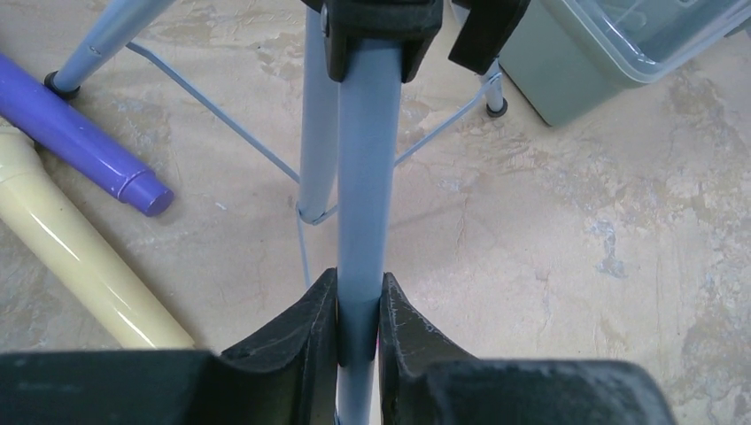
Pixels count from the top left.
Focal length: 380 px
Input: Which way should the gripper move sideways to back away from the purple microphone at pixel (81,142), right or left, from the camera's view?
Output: Right
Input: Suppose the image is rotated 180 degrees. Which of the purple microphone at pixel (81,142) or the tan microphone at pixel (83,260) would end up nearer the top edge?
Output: The tan microphone
